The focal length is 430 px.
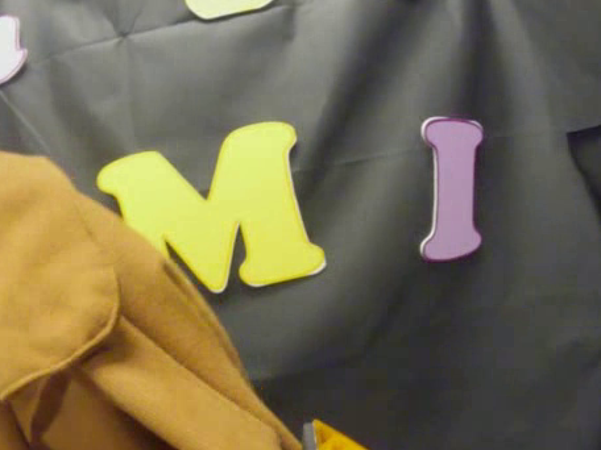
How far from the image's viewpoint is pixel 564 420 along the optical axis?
74.4 centimetres

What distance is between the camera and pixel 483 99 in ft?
2.489

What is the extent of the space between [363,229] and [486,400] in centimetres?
49.3

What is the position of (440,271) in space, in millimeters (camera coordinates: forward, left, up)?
(751, -260, -94)

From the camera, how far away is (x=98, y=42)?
72.5cm

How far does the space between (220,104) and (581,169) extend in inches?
28.14

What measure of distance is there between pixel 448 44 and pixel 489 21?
14.5 cm

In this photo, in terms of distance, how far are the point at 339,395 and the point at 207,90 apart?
0.689 metres

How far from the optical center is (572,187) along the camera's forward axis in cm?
72.4

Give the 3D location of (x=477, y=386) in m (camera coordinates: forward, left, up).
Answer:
(0.760, -0.369, -0.366)

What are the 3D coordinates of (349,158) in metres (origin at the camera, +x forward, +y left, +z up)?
(0.754, -0.089, 0.137)

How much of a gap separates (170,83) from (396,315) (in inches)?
25.30

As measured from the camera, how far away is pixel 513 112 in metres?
0.750

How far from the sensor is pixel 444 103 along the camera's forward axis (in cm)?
74.5

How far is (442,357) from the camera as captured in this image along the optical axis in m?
0.756

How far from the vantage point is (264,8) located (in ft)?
2.521

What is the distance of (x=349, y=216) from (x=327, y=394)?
0.373 metres

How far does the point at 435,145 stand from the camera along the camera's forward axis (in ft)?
2.416
